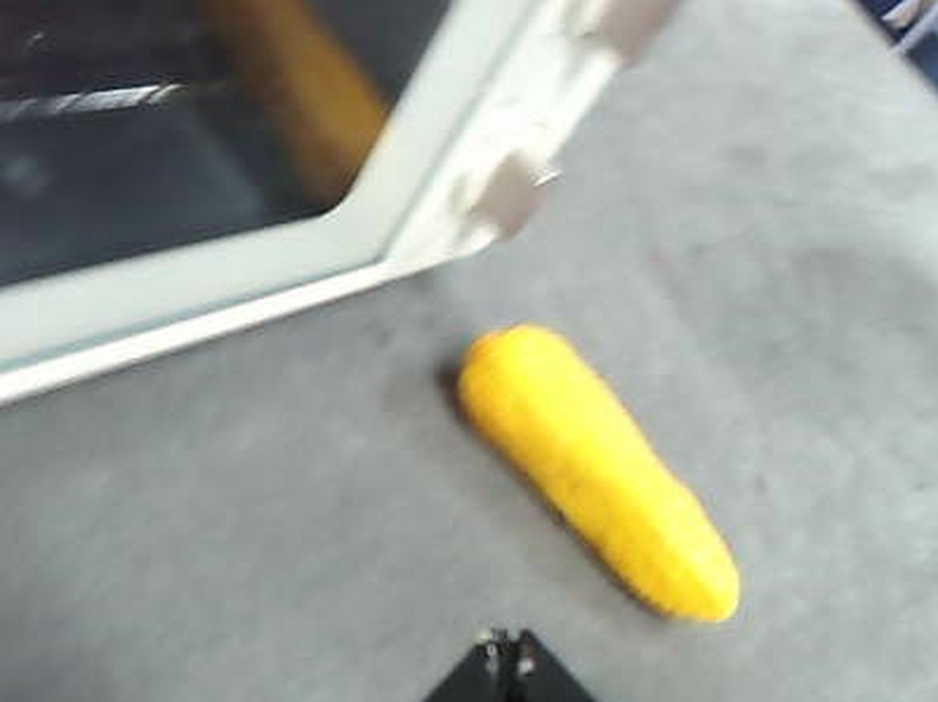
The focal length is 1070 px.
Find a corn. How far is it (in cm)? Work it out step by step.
Location: (540, 404)
Edges: (478, 339), (733, 606)
Size in the image = √((733 - 478)² + (606 - 339)²) = 369 px
Real size ≈ 13.4 cm
Distance = focal length × real size / size in the image = 1070 × 13.4 / 369 = 38.9 cm
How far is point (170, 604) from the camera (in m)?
0.305
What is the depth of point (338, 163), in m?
0.309
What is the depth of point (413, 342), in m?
0.412
